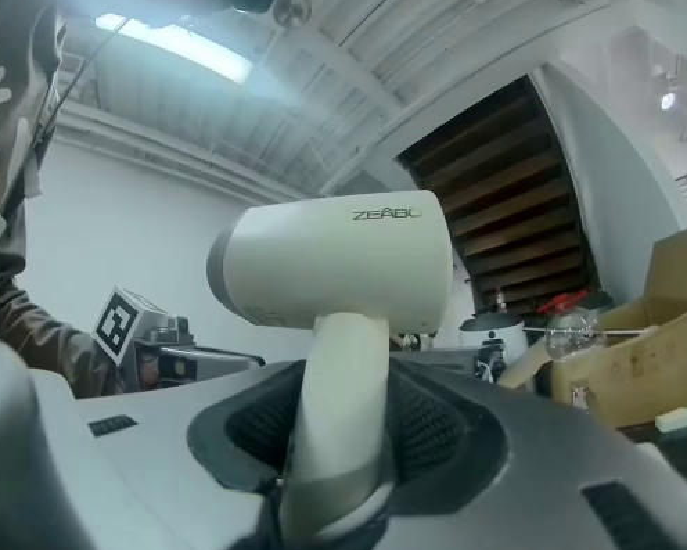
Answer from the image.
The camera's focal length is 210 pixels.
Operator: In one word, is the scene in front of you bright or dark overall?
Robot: Bright
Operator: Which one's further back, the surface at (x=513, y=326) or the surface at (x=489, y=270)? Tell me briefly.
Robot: The surface at (x=489, y=270), I'd say.
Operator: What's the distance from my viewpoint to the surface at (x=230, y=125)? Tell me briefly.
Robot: Estimated at 1.51 m.
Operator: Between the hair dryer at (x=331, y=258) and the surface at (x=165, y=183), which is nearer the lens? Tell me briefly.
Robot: The hair dryer at (x=331, y=258) is nearer the lens.
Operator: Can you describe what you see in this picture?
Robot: A pale hair dryer stands up close in front of me in a white-walled room, with a cardboard box and other items to the right and a person's sleeve at the left.
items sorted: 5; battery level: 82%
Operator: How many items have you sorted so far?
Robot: 5 items
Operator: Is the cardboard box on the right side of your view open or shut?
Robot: Open
